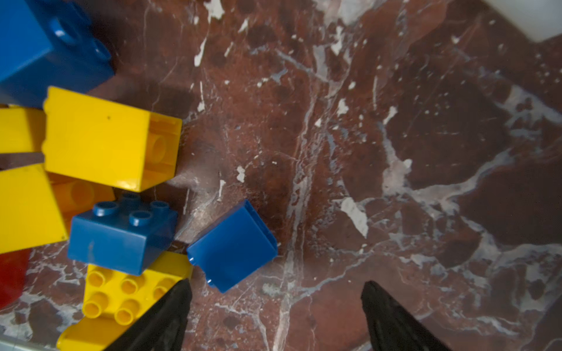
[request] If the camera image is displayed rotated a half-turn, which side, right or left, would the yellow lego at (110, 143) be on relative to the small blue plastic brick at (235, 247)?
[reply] Right.
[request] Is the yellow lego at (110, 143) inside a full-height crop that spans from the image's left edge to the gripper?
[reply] Yes.
